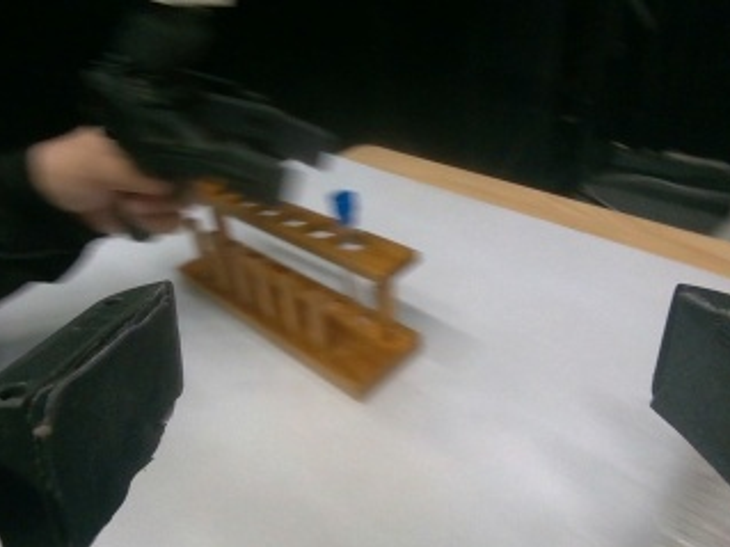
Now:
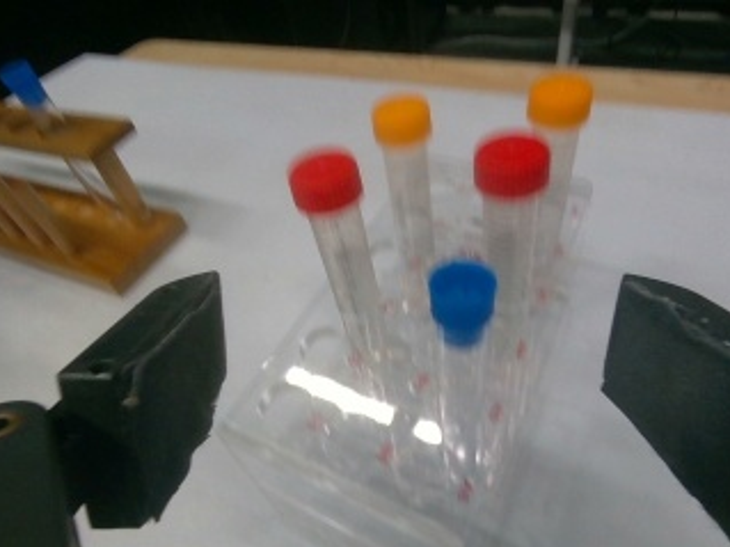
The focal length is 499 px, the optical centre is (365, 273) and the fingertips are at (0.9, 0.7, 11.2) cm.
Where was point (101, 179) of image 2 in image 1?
[372, 293]
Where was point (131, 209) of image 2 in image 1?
[385, 322]
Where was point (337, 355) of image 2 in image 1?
out of view
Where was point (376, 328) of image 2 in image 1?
out of view
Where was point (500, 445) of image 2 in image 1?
out of view
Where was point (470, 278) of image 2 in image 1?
out of view
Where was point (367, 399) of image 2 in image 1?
out of view
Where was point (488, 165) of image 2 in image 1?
out of view
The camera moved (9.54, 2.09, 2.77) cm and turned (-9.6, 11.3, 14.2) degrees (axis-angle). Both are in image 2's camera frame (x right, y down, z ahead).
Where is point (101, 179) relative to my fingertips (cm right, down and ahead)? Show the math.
In image 1: (372, 293)
Lens distortion: small
Corrected for the turn = (372, 293) rotated by (9.6, -11.3, -14.2) degrees = (267, 219)
Parallax in x = 267 - 101 = 166 px
Pixels from centre = 267 - 365 = -98 px
Depth = (focal length · move right - pixels from centre · move ahead) / parallax = (499 · 9.54 - (-98) · 2.77) / 166 = (4760.46 - (-271.46)) / 166 = 5031.92 / 166 = 30.3 cm
Right of the camera = (x - centre x) · depth / focal length = (101 - 365) · 30.3 / 499 = -16.0 cm
Down from the camera = (y - centre y) · depth / focal length = (179 - 273) · 30.3 / 499 = -5.7 cm
From the fingertips = (right, down, depth) - fingertips = (-16.0, -5.7, 30.3) - (0.9, 0.7, 11.2) = (-16.9, -6.4, 19.1) cm
Would the fingertips close on that exact spot? no
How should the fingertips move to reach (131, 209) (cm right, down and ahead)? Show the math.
In image 1: (385, 322)
Lens distortion: small
Corrected for the turn = (385, 322) rotated by (9.6, -11.3, -14.2) degrees = (288, 245)
Parallax in x = 288 - 131 = 157 px
Pixels from centre = 288 - 365 = -77 px
Depth = (focal length · move right - pixels from centre · move ahead) / parallax = (499 · 9.54 - (-77) · 2.77) / 157 = (4760.46 - (-213.29)) / 157 = 4973.75 / 157 = 31.7 cm
Right of the camera = (x - centre x) · depth / focal length = (131 - 365) · 31.7 / 499 = -14.9 cm
Down from the camera = (y - centre y) · depth / focal length = (209 - 273) · 31.7 / 499 = -4.1 cm
From the fingertips = (right, down, depth) - fingertips = (-14.9, -4.1, 31.7) - (0.9, 0.7, 11.2) = (-15.8, -4.8, 20.5) cm
Would the fingertips close on that exact spot? no
